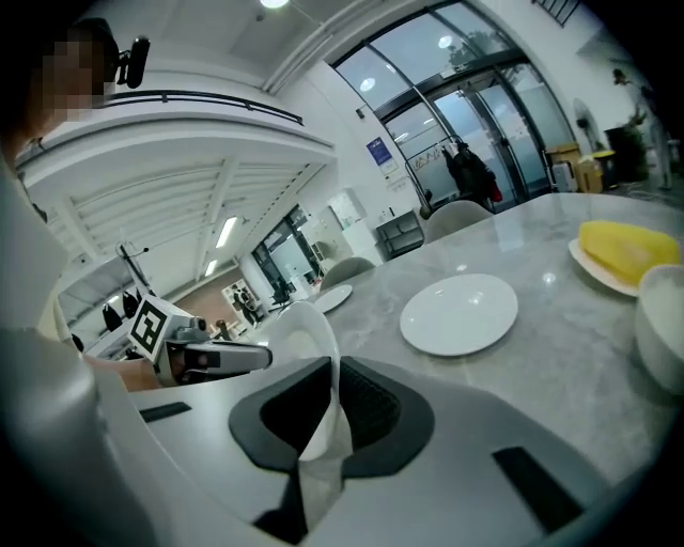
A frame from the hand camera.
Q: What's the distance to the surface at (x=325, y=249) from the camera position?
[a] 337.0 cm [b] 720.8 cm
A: [a]
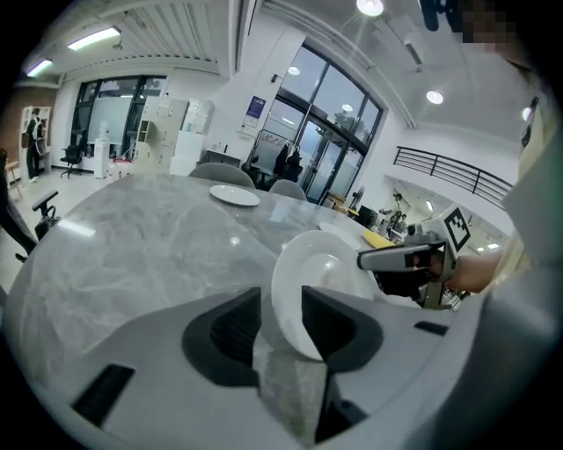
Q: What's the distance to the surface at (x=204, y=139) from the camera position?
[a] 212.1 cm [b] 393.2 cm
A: [a]
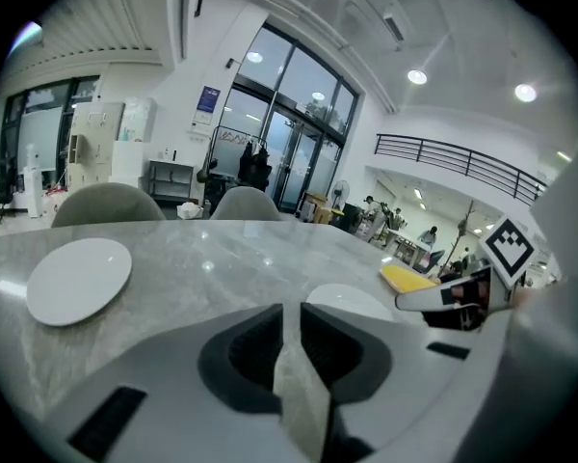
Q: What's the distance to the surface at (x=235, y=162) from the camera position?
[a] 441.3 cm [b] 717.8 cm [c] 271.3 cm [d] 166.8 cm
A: [c]
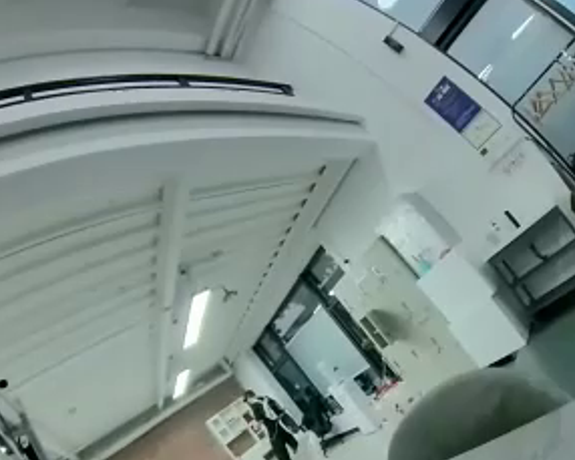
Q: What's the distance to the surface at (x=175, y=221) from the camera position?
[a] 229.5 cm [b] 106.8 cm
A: [a]
